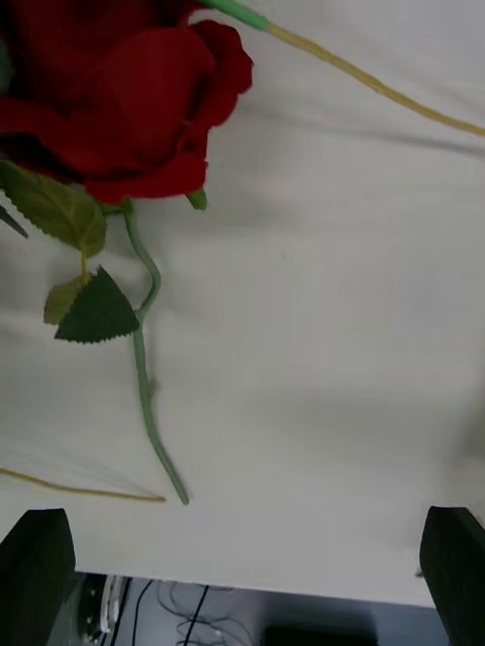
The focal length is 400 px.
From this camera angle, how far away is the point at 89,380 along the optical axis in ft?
0.82

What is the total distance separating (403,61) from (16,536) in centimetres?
19.7

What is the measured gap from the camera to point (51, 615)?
84mm

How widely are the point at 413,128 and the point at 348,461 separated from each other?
0.675 feet

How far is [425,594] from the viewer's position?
0.35 meters

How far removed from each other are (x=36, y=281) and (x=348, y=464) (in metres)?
0.23

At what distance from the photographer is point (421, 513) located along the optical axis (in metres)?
0.29

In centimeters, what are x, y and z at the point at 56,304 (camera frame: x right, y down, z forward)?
(-10.1, -1.1, 22.1)

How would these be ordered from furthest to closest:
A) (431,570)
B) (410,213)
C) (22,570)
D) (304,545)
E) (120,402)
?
(304,545) > (120,402) > (410,213) > (431,570) > (22,570)

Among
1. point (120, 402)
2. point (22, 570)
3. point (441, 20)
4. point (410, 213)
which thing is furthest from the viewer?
point (120, 402)

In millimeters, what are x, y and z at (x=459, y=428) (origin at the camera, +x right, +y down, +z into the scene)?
(139, 65, 247)

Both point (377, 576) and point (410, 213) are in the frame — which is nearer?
point (410, 213)

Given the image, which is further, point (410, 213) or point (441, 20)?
point (410, 213)

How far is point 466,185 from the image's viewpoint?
17.3 cm

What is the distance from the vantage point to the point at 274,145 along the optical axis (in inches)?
6.76

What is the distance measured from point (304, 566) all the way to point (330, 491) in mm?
107

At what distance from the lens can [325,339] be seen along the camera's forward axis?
221 millimetres

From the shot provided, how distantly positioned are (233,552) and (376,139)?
13.12 inches

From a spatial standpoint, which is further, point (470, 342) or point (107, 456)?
point (107, 456)

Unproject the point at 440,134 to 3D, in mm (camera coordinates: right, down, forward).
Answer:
(85, -79, 164)

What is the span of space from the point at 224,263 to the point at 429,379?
0.446 feet

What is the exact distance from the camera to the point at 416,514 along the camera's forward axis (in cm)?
29.4

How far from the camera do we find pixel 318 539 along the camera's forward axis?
12.66 inches
